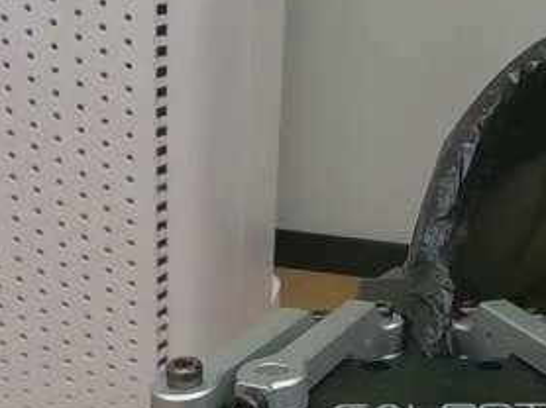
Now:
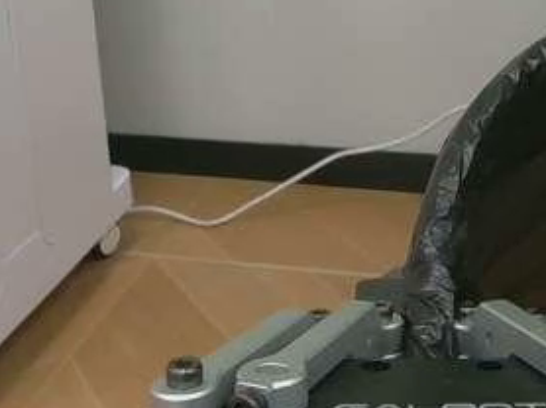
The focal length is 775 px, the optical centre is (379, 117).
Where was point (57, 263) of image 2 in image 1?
hidden
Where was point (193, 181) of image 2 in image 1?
[313, 277]
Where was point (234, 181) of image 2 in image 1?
[355, 278]
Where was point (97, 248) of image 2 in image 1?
hidden
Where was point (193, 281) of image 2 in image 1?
hidden
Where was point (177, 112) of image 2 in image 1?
[299, 205]
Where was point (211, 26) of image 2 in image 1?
[347, 121]
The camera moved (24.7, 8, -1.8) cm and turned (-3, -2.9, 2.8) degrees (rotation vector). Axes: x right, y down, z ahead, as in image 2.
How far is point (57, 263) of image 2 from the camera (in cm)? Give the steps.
Same point in image 1: hidden, so can't triangulate
Depth by eye ≈ 78.1 cm
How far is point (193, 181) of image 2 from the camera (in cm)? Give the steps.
Same point in image 1: (313, 277)
Lens distortion: small
With the camera's turn undone = (313, 277) rotated by (3, 2.9, -2.8) degrees = (360, 237)
Shift in x = 360 - 193 = 167 px
Pixels from centre = 360 - 379 = -19 px
Depth = (focal length × move right - pixels from centre × move ahead) / shift = (775 × 24.7 - (-19) × (-1.8)) / 167 = (19142.5 - 34.2) / 167 = 19108.3 / 167 = 114.4 cm
